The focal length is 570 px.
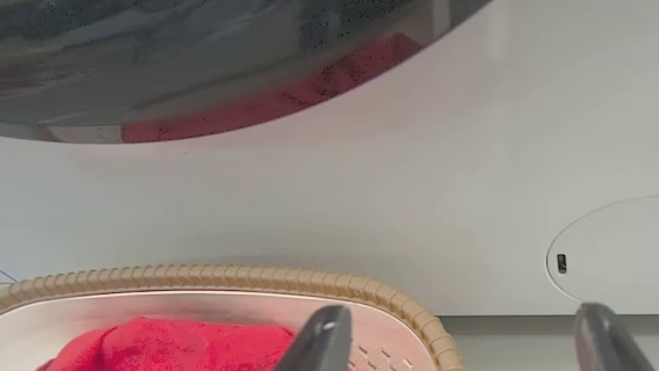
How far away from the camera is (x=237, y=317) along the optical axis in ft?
0.958

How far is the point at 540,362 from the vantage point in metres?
0.336

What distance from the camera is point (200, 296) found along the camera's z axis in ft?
0.958

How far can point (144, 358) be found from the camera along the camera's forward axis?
0.282 m

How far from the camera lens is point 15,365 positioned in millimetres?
340

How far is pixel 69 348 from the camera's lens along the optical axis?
295mm
